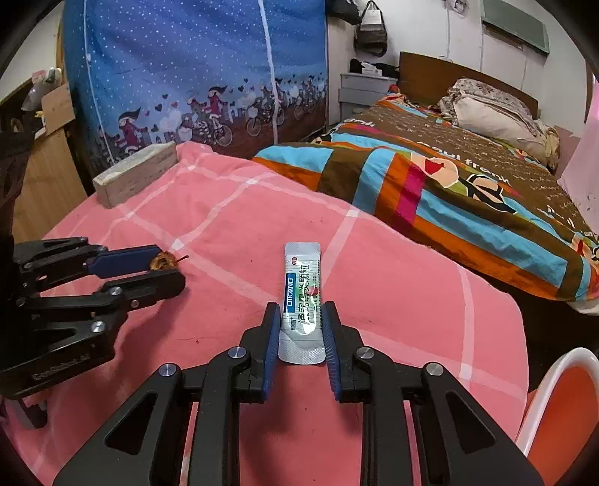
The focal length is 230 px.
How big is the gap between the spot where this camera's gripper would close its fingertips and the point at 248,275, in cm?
4.0

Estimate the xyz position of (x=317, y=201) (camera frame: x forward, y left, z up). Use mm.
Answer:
(199, -18, 43)

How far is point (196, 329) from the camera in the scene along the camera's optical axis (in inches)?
4.49

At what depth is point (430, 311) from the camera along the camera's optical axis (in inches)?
4.73

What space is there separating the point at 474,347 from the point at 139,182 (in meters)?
0.382

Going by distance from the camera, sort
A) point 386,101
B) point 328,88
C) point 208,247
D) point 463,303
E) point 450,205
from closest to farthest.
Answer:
point 463,303
point 208,247
point 450,205
point 386,101
point 328,88

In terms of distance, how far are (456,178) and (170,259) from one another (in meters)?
0.531

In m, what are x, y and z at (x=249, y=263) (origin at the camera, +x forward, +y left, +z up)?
(0.150, 0.031, -0.009)

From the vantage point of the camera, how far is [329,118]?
1.667 metres

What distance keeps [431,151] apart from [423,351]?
2.352 feet

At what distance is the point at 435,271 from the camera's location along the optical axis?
0.473 feet

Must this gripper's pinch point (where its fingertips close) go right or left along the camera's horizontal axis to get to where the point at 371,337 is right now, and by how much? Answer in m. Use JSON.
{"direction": "right", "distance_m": 0.038}

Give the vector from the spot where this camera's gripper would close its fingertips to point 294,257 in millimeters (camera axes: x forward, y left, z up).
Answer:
(18, 3, 32)

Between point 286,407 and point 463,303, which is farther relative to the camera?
point 463,303

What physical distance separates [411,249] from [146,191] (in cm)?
28.8

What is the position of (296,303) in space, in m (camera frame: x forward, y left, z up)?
(0.123, 0.000, -0.029)

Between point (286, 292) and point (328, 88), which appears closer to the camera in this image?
point (286, 292)

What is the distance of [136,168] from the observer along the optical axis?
0.236m

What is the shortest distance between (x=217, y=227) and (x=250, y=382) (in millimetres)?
134

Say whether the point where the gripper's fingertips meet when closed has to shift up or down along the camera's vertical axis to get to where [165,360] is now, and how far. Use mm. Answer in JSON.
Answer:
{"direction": "down", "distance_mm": 23}

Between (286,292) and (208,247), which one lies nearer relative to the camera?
(286,292)

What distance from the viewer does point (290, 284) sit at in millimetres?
132

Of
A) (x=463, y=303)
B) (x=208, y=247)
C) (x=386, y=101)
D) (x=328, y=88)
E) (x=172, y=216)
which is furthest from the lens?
(x=328, y=88)

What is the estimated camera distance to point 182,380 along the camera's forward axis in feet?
0.209

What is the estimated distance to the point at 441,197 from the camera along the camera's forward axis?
364mm

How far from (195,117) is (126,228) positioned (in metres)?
0.712

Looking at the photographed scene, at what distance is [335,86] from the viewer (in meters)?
1.540
